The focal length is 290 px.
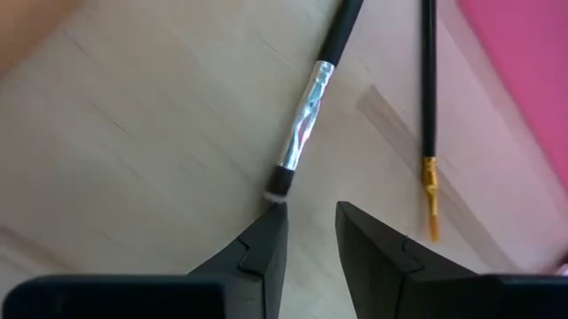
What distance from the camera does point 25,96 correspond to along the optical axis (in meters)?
0.081

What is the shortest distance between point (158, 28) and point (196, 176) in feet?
0.159

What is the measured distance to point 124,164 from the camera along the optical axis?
0.091m

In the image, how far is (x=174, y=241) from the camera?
9.9cm

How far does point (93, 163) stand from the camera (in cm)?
8.8

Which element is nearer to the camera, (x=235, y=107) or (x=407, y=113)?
(x=235, y=107)

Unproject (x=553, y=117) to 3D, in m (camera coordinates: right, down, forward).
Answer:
(0.139, -0.023, 0.148)

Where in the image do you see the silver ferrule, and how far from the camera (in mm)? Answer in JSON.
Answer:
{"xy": [306, 120], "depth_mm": 108}

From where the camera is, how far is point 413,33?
4.67 inches

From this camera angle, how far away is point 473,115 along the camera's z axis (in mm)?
135

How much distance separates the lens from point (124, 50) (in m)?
0.087

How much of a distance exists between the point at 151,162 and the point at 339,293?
0.304ft

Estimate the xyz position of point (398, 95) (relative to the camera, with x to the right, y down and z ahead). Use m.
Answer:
(0.047, -0.028, 0.120)

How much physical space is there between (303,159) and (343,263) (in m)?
0.040

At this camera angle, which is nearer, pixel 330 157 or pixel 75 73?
pixel 75 73

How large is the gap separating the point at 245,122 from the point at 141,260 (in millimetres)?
58

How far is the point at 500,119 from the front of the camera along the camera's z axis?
14.1 centimetres

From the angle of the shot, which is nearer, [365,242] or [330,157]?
[365,242]
